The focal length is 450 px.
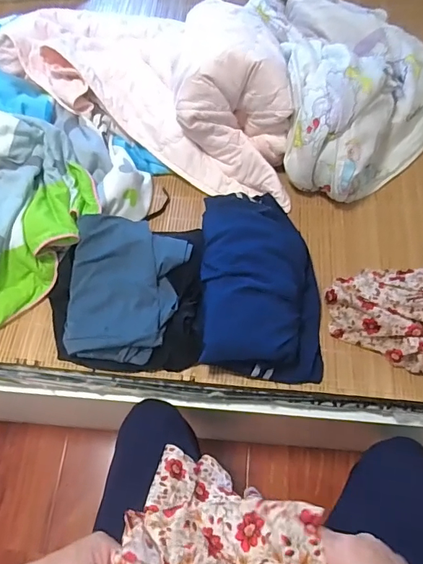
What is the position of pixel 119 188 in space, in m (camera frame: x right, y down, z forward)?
(-0.167, -0.168, 0.817)

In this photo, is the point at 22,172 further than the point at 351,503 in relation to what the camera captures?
Yes

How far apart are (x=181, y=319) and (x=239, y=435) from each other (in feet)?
1.504

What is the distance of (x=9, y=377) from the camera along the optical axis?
2.478ft

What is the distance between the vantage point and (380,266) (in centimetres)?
83.7

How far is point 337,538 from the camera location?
0.342 metres

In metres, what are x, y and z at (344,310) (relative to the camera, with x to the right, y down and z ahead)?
(0.219, 0.048, 0.748)

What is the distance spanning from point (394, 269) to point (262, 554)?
0.600m

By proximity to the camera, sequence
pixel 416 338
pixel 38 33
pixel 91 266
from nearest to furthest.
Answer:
pixel 416 338 < pixel 91 266 < pixel 38 33

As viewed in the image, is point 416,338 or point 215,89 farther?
point 215,89

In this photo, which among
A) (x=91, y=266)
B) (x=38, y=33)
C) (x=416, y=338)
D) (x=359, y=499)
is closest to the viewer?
(x=359, y=499)

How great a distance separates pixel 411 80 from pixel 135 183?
1.859ft

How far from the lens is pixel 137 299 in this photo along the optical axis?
0.743 m

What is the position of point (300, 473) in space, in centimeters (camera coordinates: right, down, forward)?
(20.7, 44.9, 104.3)

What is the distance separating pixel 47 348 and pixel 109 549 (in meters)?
0.465

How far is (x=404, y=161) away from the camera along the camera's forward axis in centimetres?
94.0

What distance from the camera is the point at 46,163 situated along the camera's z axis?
81.1cm

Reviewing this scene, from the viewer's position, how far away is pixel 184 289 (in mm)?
776

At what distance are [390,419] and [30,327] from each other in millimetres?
632

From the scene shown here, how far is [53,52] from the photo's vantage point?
0.842 m

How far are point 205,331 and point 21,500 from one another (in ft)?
2.284

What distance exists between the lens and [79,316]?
74.9 centimetres

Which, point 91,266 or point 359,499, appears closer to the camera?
point 359,499
